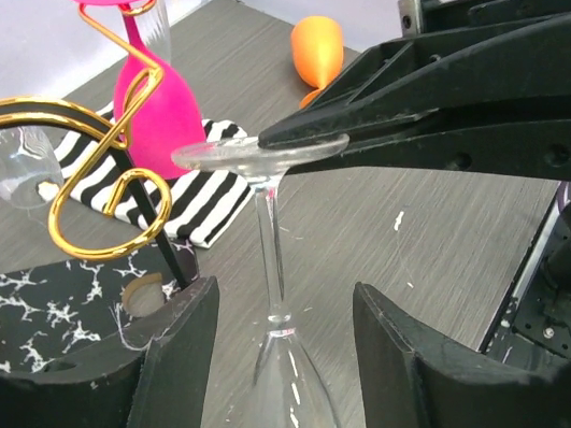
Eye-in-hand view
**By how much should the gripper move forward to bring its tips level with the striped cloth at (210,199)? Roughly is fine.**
31 cm along the approach axis.

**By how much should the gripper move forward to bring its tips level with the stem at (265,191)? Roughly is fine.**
4 cm along the approach axis.

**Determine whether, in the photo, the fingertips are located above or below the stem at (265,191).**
In the photo, the fingertips are below the stem at (265,191).

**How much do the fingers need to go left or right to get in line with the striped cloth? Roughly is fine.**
Something like 10 cm left.

